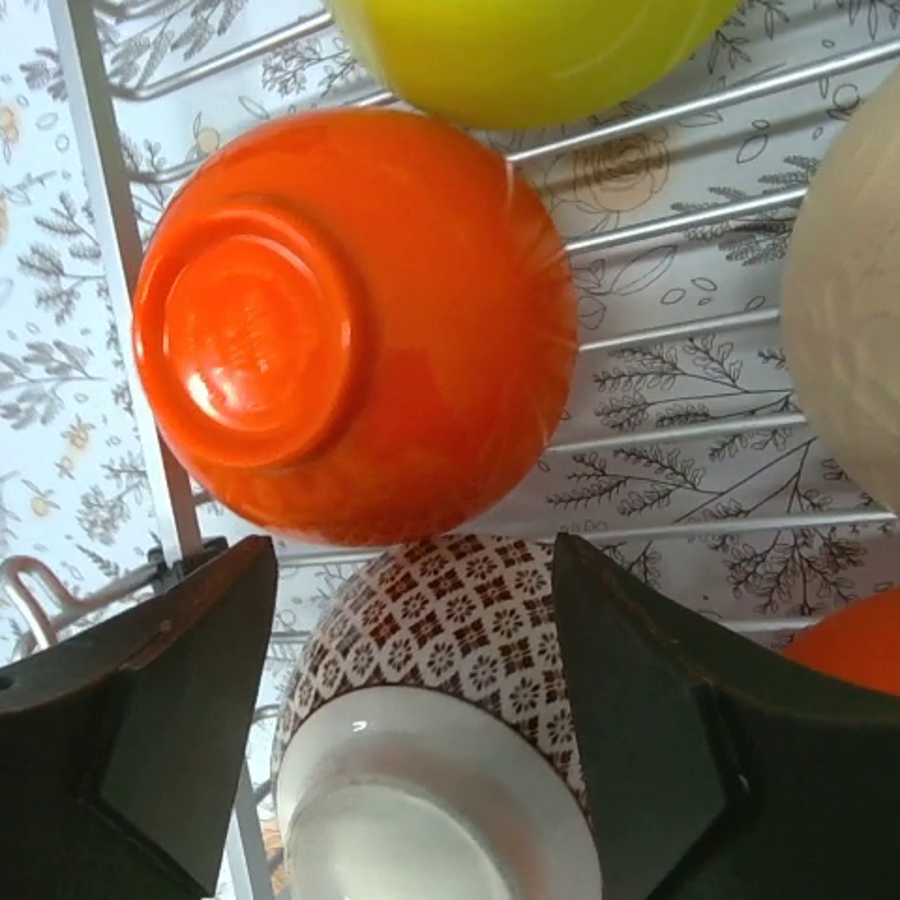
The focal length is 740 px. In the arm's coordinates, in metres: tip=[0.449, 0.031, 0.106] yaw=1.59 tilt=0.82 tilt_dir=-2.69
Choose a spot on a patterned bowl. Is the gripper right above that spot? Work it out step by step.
Patterned bowl: pixel (428, 739)
Where the gripper would land: (447, 532)
Error right in the picture: about 0.006 m, ignoring height (the point only appears left of the landing spot because of the viewpoint)
Error up in the picture: about -0.036 m
Picture right, in the arm's axes = (cos(yaw), sin(yaw)) = (cos(1.59), sin(1.59)) = (-0.019, 1.000)
Picture up, in the arm's axes = (-sin(yaw), cos(yaw)) = (-1.000, -0.019)
Move = error right * picture right + error up * picture up = 0.006 * (-0.019, 1.000) + (-0.036) * (-1.000, -0.019) = (0.036, 0.007) m
New position = tip + move = (0.449, 0.031) + (0.036, 0.007) = (0.485, 0.038) m
Length of the move = sqrt(0.036^2 + 0.007^2) = 0.037 m
Lined up (within 0.02 m)? 0.037 >= 0.02, so no
